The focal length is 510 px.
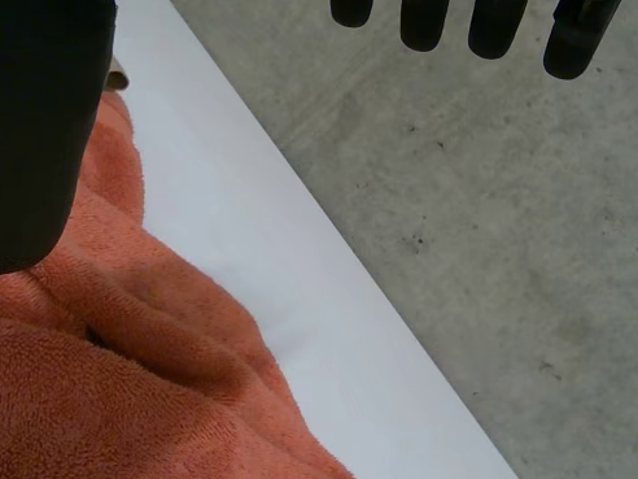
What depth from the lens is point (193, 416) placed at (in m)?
0.226

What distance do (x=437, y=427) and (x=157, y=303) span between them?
15.24 inches

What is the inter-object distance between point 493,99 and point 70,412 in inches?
20.73

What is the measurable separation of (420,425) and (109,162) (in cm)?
39.3

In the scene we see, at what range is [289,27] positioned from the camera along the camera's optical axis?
659 millimetres

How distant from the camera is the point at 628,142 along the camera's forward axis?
523 millimetres

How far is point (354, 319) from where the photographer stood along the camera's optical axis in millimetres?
563

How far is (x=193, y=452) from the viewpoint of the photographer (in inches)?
8.54

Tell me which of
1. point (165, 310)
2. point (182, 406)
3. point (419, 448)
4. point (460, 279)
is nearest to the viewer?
point (182, 406)

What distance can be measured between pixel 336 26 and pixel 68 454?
1.882 ft

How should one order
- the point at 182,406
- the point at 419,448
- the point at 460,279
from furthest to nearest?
the point at 460,279
the point at 419,448
the point at 182,406

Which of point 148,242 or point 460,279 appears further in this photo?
point 460,279

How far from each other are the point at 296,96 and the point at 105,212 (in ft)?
1.428

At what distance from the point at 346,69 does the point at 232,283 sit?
0.334m

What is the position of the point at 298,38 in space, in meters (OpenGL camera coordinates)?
(-0.026, 0.260, -0.656)

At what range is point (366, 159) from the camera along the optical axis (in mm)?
640

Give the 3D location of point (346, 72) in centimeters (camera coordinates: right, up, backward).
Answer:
(3.5, 21.0, -63.6)

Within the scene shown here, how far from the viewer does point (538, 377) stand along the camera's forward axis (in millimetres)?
589

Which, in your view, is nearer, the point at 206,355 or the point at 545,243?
the point at 206,355

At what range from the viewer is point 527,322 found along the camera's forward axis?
586 mm

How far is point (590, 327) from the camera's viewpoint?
56.0 centimetres

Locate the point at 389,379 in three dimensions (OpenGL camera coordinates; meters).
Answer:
(0.075, -0.148, -0.540)

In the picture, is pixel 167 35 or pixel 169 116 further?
pixel 167 35
